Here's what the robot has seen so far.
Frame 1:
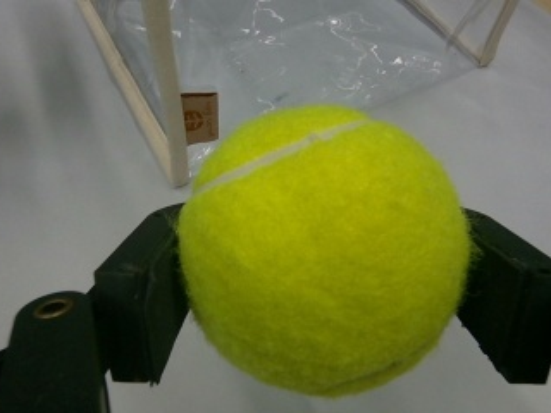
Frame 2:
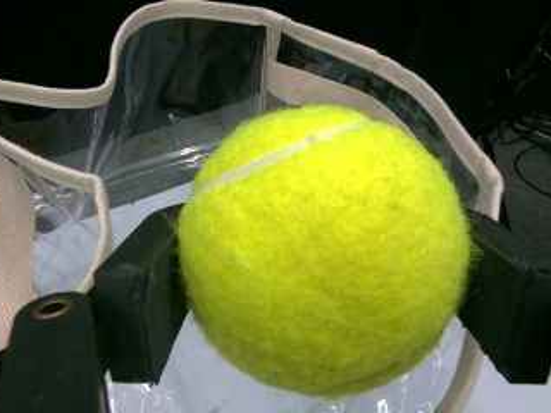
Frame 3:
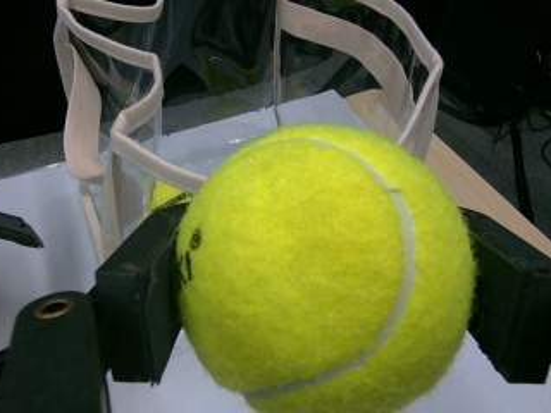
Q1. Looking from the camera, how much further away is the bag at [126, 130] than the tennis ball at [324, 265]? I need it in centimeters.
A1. 10.9 cm

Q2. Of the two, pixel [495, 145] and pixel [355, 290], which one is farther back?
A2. pixel [495, 145]

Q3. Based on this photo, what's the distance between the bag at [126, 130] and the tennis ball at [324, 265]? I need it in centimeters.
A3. 14.0 cm

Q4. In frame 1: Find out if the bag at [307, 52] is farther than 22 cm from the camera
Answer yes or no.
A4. yes

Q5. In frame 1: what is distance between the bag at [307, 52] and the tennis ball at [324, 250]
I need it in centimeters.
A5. 25.0 cm

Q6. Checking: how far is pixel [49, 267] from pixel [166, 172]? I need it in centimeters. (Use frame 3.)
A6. 27.2 cm

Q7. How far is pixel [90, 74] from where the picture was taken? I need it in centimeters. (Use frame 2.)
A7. 97.7 cm

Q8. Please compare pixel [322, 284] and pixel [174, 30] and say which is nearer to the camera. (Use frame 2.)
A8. pixel [322, 284]

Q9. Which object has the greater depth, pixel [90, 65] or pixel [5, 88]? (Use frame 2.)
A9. pixel [90, 65]

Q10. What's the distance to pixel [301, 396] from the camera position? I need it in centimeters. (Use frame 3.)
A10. 6.4 cm

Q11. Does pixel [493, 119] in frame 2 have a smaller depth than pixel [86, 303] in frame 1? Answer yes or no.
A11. no

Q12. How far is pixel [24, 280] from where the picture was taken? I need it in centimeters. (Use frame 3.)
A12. 34.3 cm

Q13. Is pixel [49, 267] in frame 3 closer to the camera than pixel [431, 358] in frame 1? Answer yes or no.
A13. no

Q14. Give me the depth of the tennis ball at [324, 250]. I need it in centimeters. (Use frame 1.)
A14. 6.3 cm

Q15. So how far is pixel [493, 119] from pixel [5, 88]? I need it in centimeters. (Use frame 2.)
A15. 165.5 cm

